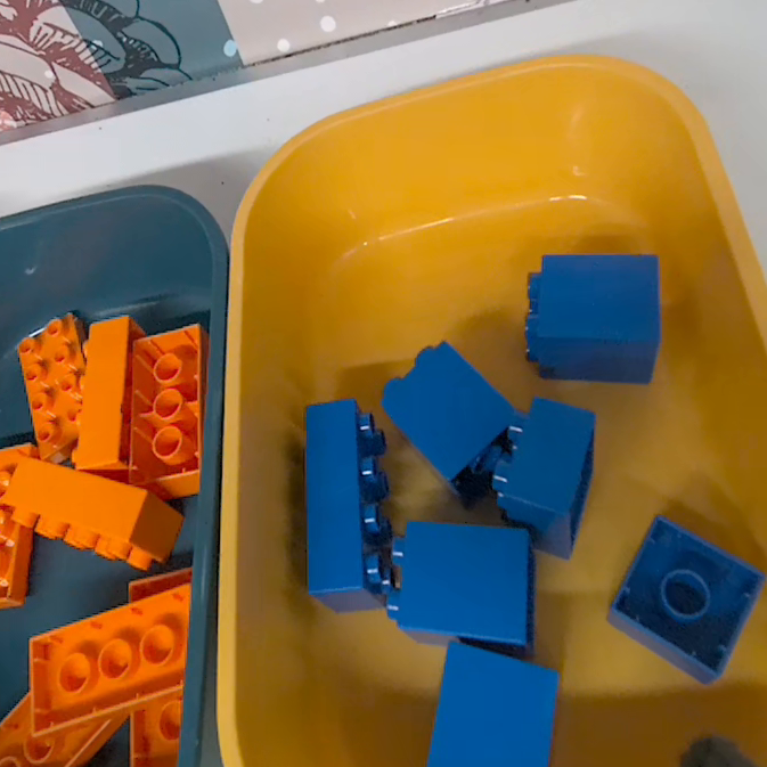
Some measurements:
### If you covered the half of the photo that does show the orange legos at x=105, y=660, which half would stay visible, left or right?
right

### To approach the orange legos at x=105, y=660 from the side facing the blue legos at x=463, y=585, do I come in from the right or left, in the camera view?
right

